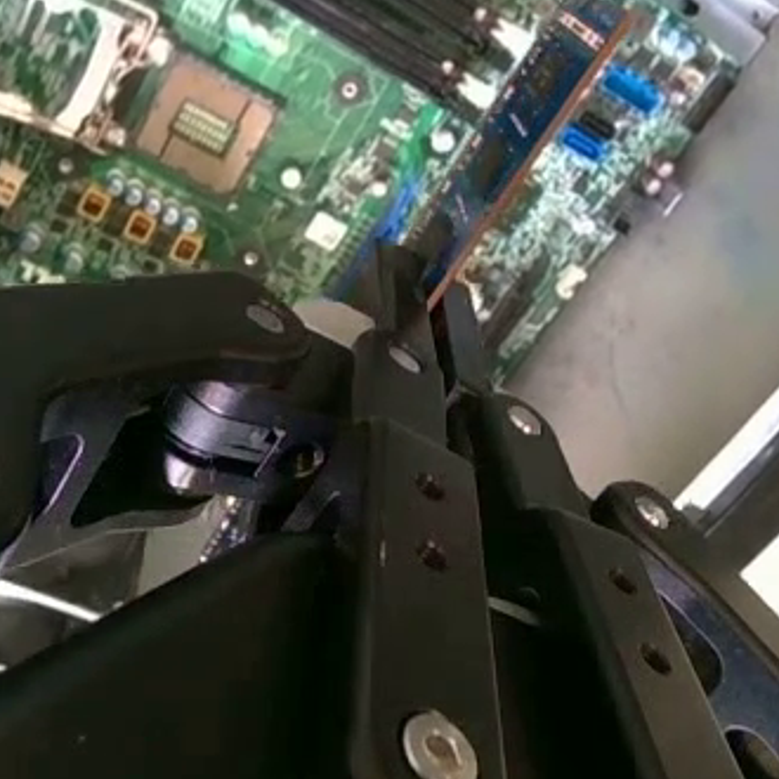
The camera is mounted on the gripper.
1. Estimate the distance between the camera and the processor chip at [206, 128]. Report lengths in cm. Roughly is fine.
~33 cm
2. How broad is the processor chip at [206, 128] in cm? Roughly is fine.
~4 cm
